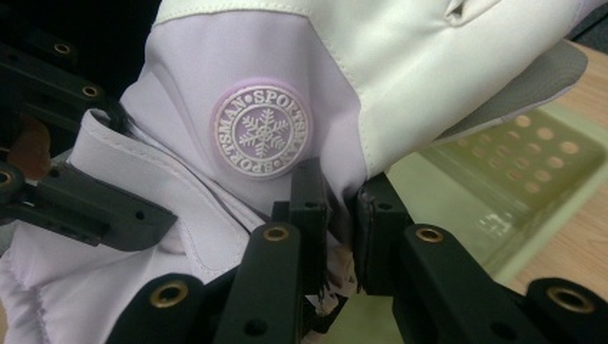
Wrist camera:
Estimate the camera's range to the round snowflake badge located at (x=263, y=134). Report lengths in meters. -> 0.087 meters
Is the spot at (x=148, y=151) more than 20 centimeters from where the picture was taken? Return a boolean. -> False
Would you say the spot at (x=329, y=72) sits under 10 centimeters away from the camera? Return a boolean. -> True
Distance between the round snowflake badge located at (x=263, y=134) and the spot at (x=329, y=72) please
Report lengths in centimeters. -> 2.5 centimeters
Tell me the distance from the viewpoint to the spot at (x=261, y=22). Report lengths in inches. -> 3.2 inches
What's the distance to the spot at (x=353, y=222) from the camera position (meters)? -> 0.091 meters
